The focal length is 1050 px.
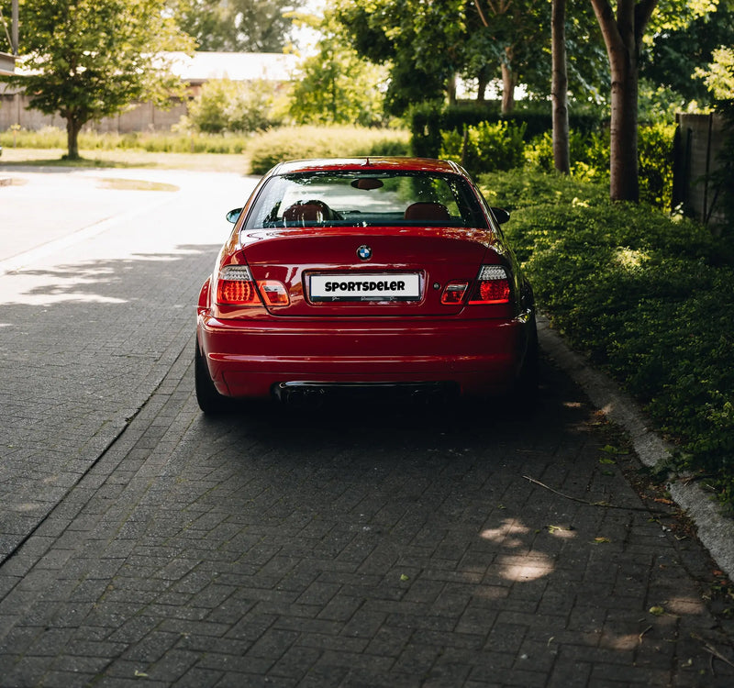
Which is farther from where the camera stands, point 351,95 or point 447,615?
point 351,95

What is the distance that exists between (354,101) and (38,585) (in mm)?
52250

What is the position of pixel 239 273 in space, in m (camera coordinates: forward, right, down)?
(5.68, -0.69, -0.38)

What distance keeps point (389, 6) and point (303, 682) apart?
26.3 meters

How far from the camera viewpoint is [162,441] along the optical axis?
593cm

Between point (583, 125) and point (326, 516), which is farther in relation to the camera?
point (583, 125)

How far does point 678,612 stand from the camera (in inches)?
148

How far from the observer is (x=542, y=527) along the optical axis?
15.2 ft

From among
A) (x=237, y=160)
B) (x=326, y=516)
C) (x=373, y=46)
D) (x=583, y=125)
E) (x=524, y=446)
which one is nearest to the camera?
(x=326, y=516)

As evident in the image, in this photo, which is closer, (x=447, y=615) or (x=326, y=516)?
(x=447, y=615)

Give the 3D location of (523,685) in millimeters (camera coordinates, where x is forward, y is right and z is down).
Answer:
(3248, 482, 1053)

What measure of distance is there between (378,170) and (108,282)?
6284mm

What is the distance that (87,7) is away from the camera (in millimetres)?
41469

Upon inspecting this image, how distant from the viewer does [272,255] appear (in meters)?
5.62

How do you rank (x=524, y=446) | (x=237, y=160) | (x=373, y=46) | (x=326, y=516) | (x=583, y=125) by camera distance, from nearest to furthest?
(x=326, y=516) < (x=524, y=446) < (x=583, y=125) < (x=373, y=46) < (x=237, y=160)

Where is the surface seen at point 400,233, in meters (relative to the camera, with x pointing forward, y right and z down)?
(5.71, 0.18, -0.60)

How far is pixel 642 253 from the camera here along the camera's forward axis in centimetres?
887

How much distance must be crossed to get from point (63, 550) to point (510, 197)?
1129cm

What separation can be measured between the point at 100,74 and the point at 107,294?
33.5 meters

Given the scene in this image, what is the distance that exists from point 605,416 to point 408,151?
2758 cm

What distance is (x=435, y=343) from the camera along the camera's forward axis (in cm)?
553

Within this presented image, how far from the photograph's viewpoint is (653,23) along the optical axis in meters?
27.8

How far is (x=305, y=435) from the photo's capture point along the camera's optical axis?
6.12 metres
